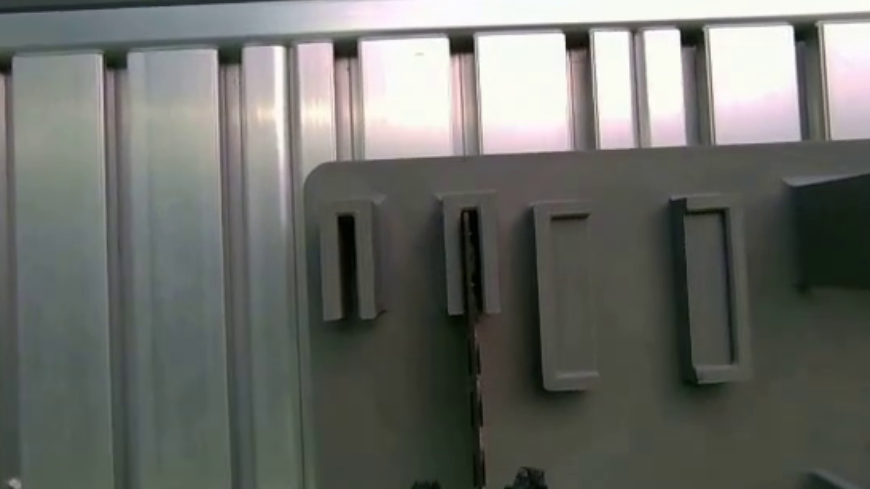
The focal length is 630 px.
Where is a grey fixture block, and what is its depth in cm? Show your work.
Pixel: (866, 225)
Endpoints: (862, 173), (867, 286)
Apparent size = sqrt((867 - 862)**2 + (286 - 173)**2) = 113 px
Real size ~ 3.2 cm
Distance from the camera = focal length * real size / apparent size = 630 * 3.2 / 113 = 17.8 cm
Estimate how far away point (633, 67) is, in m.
0.216
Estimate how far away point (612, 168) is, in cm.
20.7
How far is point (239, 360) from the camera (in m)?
0.210
